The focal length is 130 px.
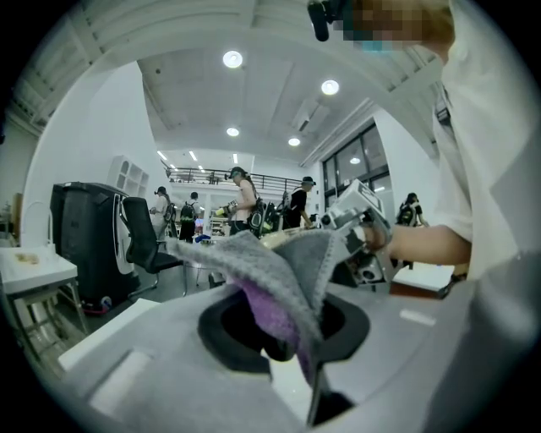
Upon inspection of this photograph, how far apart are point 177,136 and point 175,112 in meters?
1.41

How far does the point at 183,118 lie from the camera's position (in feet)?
14.57

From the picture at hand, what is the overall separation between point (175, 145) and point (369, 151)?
9181 millimetres

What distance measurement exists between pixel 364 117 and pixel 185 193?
7.85 m

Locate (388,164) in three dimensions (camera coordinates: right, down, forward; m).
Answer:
(3.099, -1.395, 2.737)

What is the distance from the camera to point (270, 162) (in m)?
6.69

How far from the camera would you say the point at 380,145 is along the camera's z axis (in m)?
3.23

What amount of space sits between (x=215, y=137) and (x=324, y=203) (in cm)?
652.9

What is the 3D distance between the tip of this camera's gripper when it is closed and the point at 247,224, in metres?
1.24

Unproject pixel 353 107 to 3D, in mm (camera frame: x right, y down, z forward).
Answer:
(2823, -3917, 3427)

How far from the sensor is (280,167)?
677.8 cm

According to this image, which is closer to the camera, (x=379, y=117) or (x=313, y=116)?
(x=379, y=117)

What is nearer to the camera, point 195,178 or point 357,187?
point 357,187

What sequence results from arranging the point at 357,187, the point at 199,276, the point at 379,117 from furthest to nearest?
1. the point at 379,117
2. the point at 199,276
3. the point at 357,187

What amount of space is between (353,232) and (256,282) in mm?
132

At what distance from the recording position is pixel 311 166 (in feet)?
22.50

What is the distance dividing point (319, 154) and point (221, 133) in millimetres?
5074

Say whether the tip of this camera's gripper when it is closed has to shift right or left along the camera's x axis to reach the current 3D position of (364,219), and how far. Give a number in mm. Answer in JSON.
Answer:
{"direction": "right", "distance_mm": 121}

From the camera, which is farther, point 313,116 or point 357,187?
point 313,116

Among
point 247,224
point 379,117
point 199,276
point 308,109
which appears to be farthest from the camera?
point 308,109

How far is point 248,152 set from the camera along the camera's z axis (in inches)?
253.66

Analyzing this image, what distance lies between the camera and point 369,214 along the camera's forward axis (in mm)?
162

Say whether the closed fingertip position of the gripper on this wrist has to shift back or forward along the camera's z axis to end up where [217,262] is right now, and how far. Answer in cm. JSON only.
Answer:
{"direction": "back", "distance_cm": 3.9}

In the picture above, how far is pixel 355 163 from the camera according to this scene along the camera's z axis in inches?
173.41

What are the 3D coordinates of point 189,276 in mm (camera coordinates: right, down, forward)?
(-1369, 986, 1681)

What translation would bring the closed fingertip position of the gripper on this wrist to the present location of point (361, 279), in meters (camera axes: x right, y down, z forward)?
(0.122, 0.046, 0.053)

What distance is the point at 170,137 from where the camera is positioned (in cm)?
508.9
